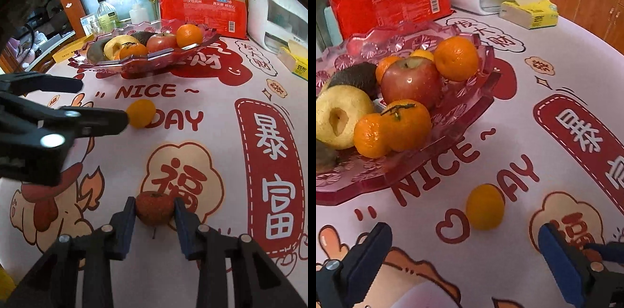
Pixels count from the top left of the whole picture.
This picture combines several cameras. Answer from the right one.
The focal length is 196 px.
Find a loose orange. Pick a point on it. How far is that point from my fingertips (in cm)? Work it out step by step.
Where the fingertips would meet: pixel (462, 223), depth ≈ 13.1 cm
Loose orange: pixel (485, 207), depth ≈ 14.3 cm
Forward = object depth - fingertip depth = 14.3 - 13.1 = 1.2 cm
Right of the fingertips ≈ 1.7 cm
Down from the fingertips ≈ -0.9 cm
Straight-line distance = √(forward² + right² + down²) = √(1.2² + 1.7² + (-0.9)²) = 2.3 cm
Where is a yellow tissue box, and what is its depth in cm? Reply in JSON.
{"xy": [530, 11], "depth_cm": 30.9}
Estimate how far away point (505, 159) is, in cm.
19.1
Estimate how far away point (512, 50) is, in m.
0.292
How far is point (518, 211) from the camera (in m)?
0.167
